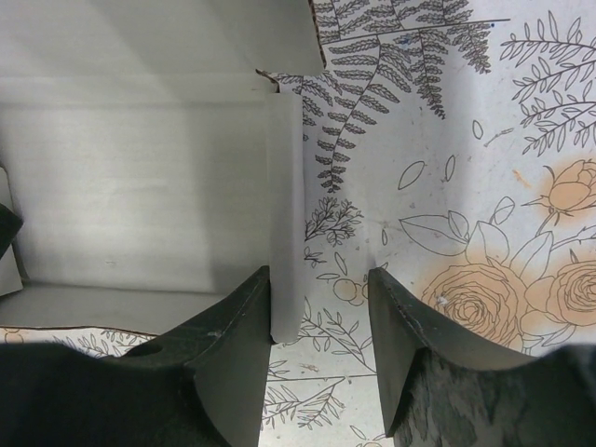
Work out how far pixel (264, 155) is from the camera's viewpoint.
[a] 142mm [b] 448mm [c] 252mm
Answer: a
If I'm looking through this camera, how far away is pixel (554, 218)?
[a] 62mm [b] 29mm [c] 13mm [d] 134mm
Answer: d
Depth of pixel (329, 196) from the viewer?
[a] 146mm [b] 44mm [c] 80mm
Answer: a
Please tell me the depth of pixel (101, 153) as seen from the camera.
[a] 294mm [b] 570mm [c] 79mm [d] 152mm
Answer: d
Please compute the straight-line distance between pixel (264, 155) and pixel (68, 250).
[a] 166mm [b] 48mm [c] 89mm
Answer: c
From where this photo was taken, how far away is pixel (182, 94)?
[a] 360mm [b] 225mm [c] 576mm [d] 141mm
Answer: d
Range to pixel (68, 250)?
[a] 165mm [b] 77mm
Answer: a
